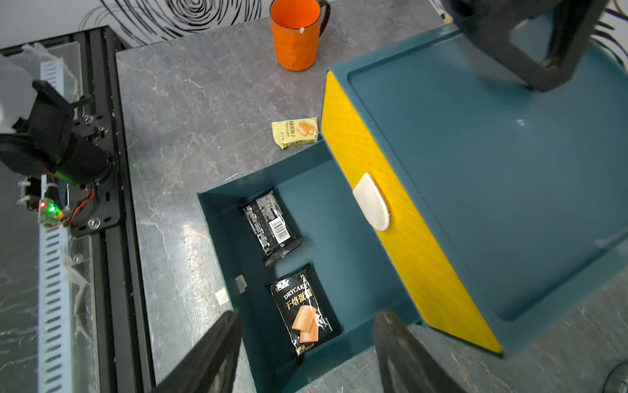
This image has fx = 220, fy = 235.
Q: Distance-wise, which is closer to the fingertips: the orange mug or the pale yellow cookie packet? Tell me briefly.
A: It would be the pale yellow cookie packet.
